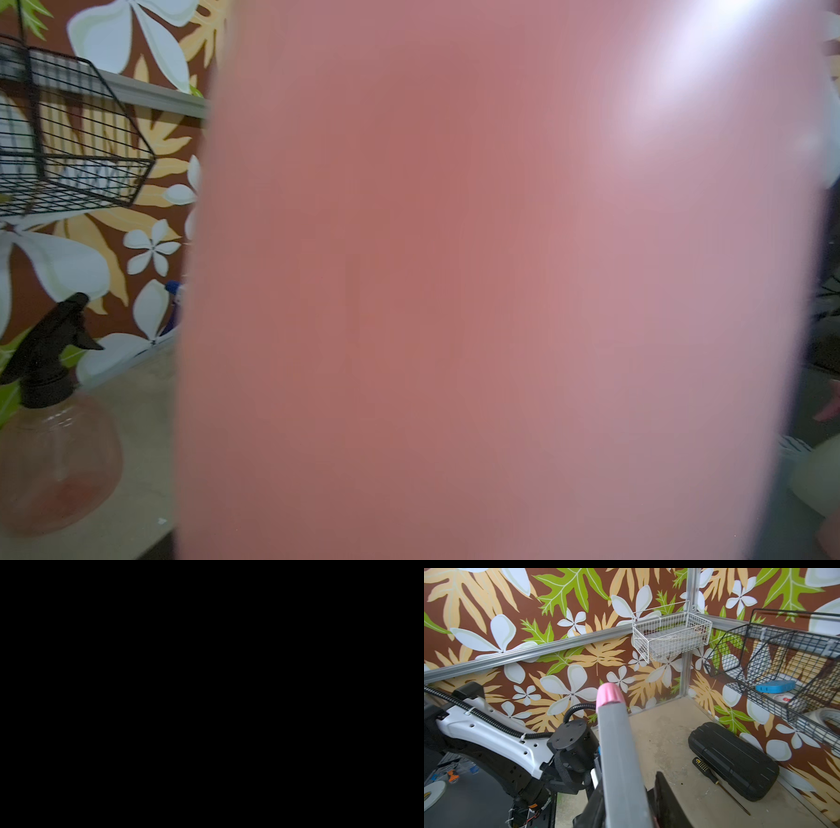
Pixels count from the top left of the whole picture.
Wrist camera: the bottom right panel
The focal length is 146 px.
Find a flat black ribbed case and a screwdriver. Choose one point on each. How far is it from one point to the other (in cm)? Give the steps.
Flat black ribbed case: at (733, 761), depth ≈ 46.2 cm
Screwdriver: at (716, 782), depth ≈ 47.3 cm
Difference in the image plane ≈ 8.0 cm
Depth difference = 47.3 − 46.2 = 1.1 cm
Distance = √(difference in the image plane² + depth difference²) = √(8.0² + 1.1²) = 8.1 cm
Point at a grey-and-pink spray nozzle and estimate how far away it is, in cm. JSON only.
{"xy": [615, 747], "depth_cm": 6.6}
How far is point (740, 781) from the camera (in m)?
0.424
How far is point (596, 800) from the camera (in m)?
0.070
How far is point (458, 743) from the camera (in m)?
0.288
